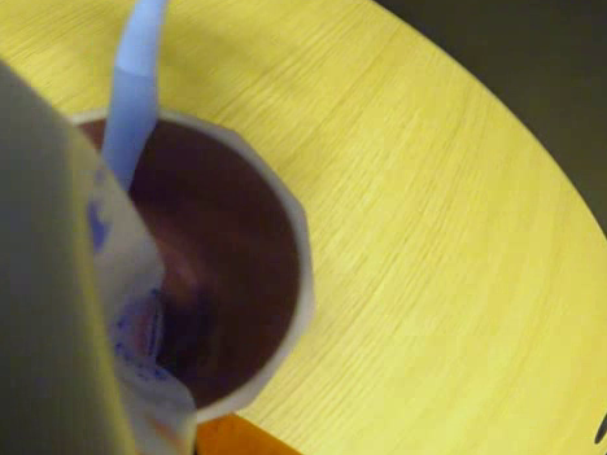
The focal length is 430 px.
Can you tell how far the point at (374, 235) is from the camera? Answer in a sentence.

From the viewpoint of this photo, the point at (374, 235) is 22.4 cm away.

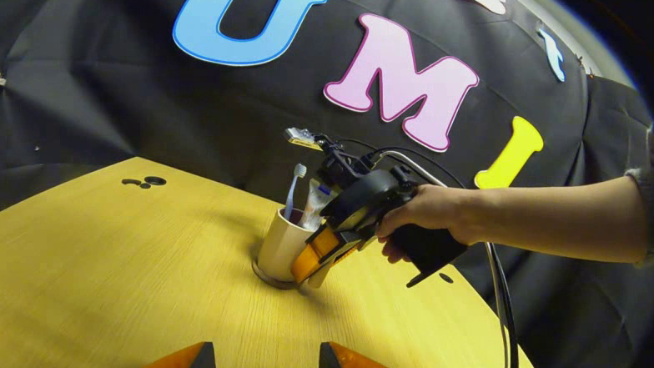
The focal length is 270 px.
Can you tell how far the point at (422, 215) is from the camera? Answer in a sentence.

From the viewpoint of this photo, the point at (422, 215) is 25.1 cm away.

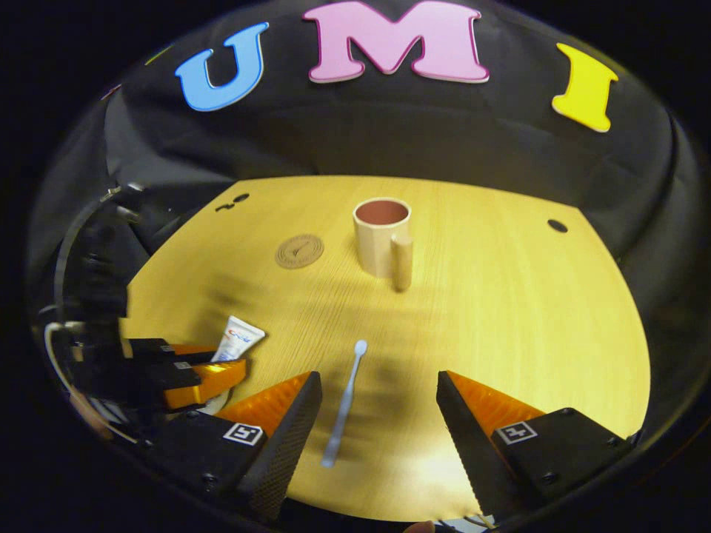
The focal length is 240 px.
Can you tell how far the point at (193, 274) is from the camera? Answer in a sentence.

From the viewpoint of this photo, the point at (193, 274) is 42.5 cm away.

